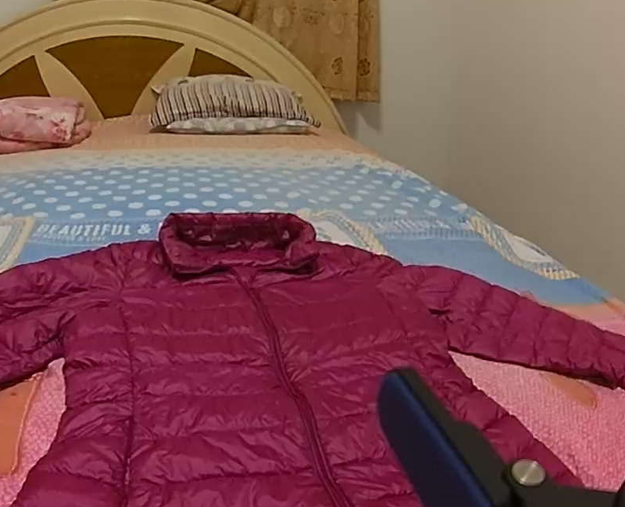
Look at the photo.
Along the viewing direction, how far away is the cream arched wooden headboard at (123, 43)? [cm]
Roughly 159.4 centimetres from the viewpoint.
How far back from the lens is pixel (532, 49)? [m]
1.546 metres from the camera.
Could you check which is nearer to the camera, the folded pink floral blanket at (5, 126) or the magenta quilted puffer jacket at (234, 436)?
The magenta quilted puffer jacket is nearer the lens.
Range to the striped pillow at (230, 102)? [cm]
That's 159.7 centimetres.
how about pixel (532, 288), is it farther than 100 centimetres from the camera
no
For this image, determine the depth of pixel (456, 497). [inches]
Somewhere near 3.1 inches.
